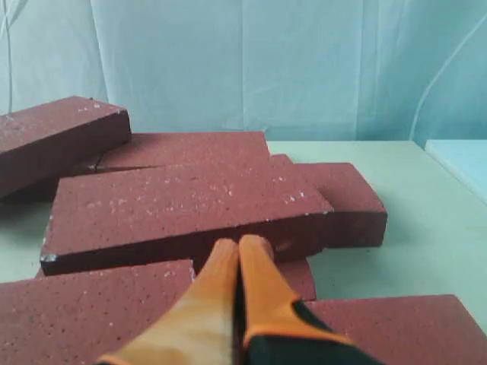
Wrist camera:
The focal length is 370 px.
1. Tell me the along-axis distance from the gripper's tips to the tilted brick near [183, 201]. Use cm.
21 cm
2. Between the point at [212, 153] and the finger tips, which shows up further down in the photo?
the finger tips
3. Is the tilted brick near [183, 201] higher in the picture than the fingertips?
yes
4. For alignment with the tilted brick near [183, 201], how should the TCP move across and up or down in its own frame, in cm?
5 cm left, 8 cm down
